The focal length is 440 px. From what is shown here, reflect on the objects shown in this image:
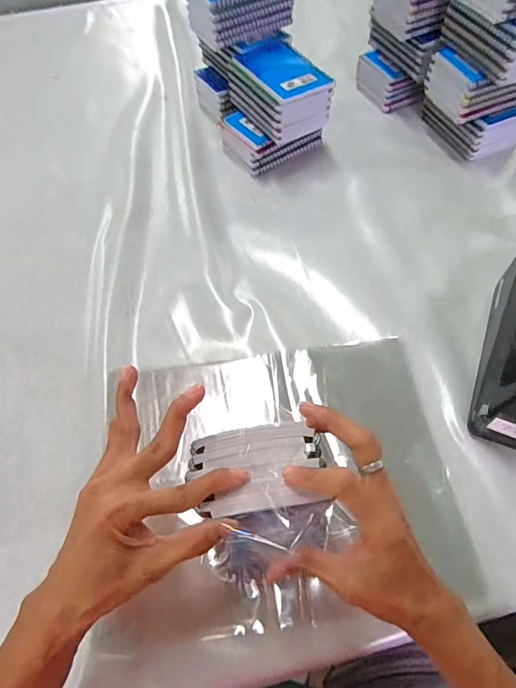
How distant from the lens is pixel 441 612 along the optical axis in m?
0.275

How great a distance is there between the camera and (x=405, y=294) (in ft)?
1.711

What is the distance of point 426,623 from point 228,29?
28.50 inches

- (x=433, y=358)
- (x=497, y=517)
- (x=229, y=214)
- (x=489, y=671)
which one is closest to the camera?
(x=489, y=671)

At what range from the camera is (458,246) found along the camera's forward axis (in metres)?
0.555

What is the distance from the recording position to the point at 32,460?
44.7 centimetres

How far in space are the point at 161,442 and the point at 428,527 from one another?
26.3 centimetres

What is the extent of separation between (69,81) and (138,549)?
35.11 inches

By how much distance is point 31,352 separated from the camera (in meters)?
0.511

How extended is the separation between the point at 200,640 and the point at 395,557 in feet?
0.640

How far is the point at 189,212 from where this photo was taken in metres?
0.603

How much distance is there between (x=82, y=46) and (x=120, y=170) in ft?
1.381

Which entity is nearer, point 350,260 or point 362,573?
point 362,573

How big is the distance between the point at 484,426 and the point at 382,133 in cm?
50.7

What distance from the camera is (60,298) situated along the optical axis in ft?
1.767

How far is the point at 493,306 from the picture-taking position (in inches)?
19.91

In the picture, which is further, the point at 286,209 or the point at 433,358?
the point at 286,209

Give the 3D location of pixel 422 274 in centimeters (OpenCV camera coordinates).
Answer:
(20.2, -8.5, 53.4)

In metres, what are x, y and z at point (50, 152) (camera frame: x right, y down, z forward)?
(-0.341, -0.314, 0.715)

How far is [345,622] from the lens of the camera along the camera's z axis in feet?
1.190

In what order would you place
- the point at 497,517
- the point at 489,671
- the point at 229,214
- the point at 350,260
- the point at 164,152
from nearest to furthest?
the point at 489,671 → the point at 497,517 → the point at 350,260 → the point at 229,214 → the point at 164,152

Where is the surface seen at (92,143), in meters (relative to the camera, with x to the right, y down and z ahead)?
(-0.275, -0.333, 0.725)

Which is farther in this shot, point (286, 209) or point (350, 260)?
point (286, 209)
